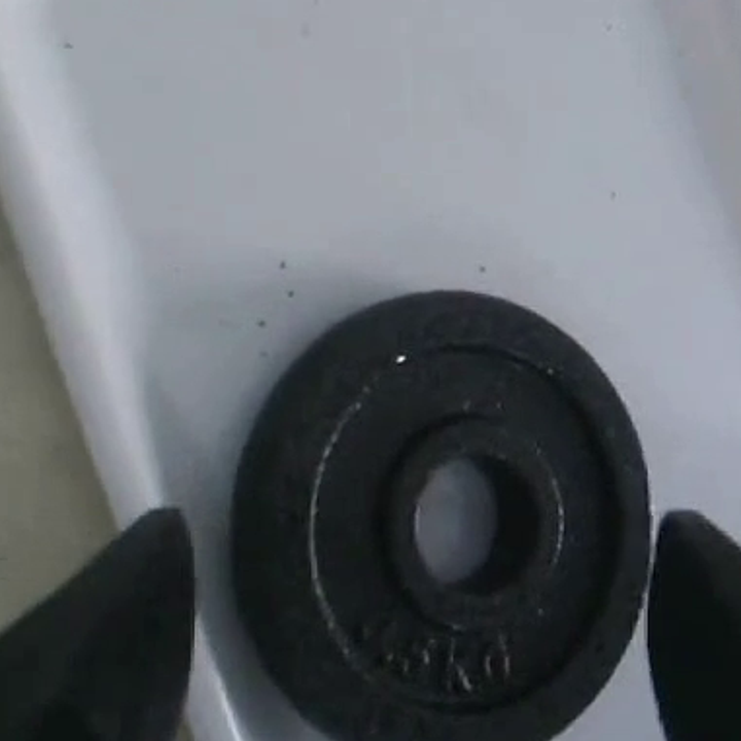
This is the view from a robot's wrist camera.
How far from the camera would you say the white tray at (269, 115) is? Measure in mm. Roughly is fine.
Estimated at 197 mm.
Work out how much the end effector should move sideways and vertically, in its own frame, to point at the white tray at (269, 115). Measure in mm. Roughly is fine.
Shift 33 mm to the left and 42 mm up.
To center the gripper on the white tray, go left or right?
Left!
